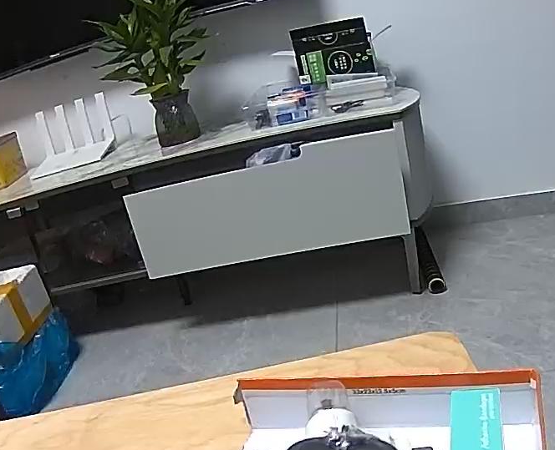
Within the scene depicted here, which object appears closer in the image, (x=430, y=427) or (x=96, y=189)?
(x=430, y=427)

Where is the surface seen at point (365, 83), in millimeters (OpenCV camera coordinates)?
(197, -332, 1415)

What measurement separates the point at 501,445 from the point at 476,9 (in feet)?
4.588

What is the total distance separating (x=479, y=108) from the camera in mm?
1569

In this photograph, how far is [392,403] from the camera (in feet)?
1.374

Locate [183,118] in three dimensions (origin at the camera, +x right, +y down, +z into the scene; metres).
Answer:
(-0.219, -0.251, 1.432)

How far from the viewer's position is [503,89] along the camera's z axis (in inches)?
60.56

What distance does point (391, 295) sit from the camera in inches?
55.63

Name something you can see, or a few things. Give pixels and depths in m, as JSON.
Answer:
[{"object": "tray", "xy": [540, 427], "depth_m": 0.362}, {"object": "plant", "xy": [164, 68], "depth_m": 1.387}, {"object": "TV cabinet", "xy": [272, 209], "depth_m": 1.276}]

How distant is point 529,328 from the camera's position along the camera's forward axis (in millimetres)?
1163

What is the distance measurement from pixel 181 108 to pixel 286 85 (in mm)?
293

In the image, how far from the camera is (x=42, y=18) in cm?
152.0

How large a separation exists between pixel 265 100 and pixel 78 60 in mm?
560

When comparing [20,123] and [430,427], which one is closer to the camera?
[430,427]

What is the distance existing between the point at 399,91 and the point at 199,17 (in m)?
0.549

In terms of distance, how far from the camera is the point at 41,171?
156.5cm

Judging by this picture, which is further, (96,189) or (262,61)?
(262,61)

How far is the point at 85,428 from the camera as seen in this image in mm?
527
